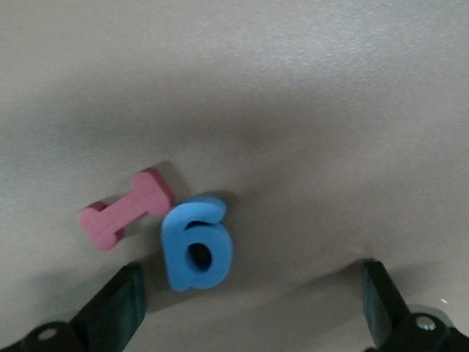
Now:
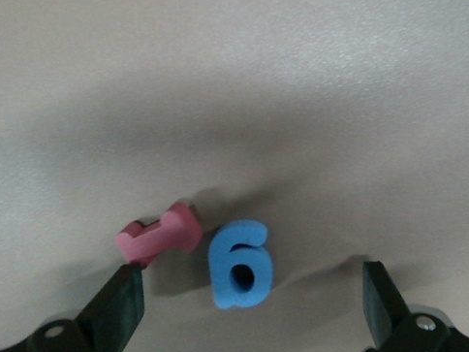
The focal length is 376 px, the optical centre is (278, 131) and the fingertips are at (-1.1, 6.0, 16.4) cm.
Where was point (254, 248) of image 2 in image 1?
[211, 226]
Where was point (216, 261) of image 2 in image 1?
[170, 239]
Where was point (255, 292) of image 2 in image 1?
[213, 273]
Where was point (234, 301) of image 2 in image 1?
[191, 282]
